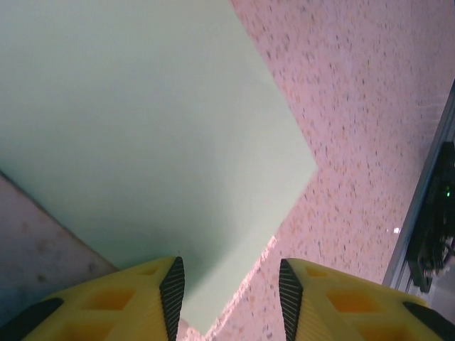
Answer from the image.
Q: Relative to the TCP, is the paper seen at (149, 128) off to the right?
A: nope
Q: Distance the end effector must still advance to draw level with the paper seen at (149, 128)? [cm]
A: Close to 2.0 cm.
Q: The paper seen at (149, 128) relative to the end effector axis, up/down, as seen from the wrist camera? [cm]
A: 4.4 cm up in the wrist view.
